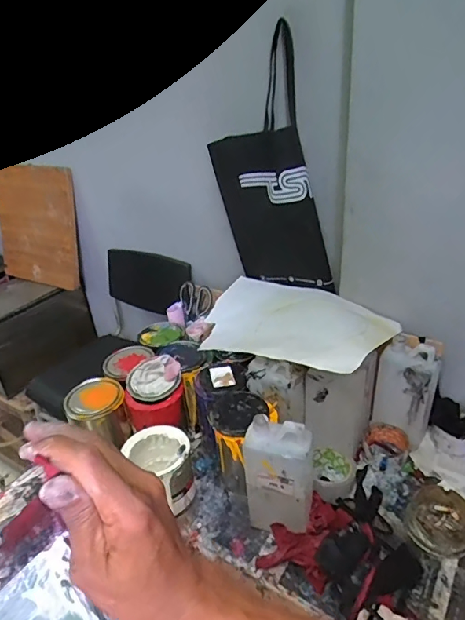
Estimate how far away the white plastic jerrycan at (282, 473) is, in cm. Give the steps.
Endpoints: (264, 414), (264, 529)
True span: about 17.5 cm
Span in the image = 529 - 414 = 115 px
Focal length: about 440 px
Depth = focal length * true span / span in the image = 440 * 17.5 / 115 = 67.0 cm
